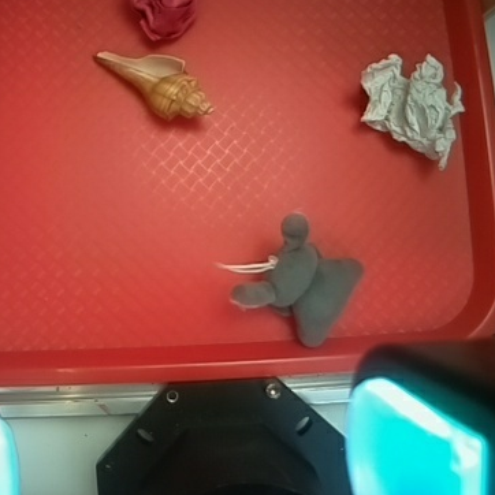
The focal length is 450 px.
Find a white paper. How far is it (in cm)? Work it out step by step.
Location: (412, 105)
Edges: (364, 70), (454, 122)
Span in pixels = √((454 - 364)² + (122 - 70)²) = 104 px
Actual span ≈ 6.3 cm
Depth = focal length · actual span / span in pixels = 450 · 6.3 / 104 = 27.3 cm
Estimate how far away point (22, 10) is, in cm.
30.0
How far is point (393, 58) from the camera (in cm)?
26.9
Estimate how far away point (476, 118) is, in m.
0.281
